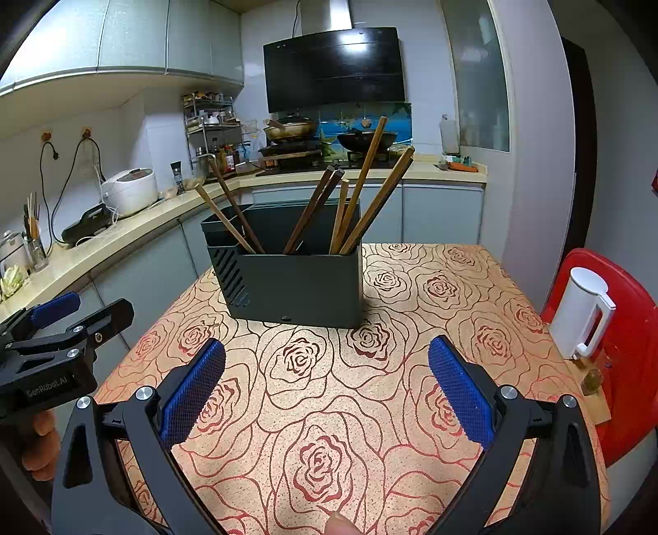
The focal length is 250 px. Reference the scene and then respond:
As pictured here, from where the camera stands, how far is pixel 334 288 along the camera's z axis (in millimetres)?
314

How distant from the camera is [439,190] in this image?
0.99 metres

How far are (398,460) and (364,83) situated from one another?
63.18 inches

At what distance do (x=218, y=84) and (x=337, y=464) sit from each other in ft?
5.92

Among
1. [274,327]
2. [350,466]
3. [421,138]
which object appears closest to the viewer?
[350,466]

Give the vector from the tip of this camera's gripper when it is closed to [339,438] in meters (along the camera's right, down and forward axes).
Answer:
(0.011, 0.124, 0.074)

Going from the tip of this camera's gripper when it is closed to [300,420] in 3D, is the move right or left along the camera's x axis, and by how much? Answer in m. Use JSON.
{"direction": "left", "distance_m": 0.028}

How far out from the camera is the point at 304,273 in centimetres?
31.0

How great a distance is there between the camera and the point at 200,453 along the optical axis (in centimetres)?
18.2

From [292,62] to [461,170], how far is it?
1179 mm

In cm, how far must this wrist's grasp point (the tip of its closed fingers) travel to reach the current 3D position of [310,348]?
20.0

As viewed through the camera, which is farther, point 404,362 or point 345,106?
point 345,106

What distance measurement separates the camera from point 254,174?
4.454ft

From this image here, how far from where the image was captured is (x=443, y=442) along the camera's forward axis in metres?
0.18

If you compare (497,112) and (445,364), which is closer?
(445,364)

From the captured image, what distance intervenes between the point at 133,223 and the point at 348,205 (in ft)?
2.78

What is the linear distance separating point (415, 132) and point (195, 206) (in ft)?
4.32

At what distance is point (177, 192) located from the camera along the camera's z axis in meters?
1.11

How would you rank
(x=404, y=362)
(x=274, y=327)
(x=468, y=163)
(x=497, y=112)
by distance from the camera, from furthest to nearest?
(x=468, y=163)
(x=497, y=112)
(x=274, y=327)
(x=404, y=362)

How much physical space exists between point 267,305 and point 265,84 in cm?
169.5

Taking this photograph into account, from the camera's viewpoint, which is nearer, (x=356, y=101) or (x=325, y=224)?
(x=325, y=224)

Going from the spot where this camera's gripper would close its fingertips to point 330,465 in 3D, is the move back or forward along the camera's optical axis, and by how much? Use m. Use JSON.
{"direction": "forward", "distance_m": 0.048}

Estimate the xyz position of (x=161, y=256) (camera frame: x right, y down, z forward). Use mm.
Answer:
(-583, -47, 757)

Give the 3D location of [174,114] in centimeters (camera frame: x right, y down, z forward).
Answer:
(-87.5, -89.6, 105.6)

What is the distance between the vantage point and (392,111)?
4.299 ft

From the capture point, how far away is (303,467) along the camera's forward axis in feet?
0.58

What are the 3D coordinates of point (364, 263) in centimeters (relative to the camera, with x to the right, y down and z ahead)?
(7.5, -1.4, 50.8)
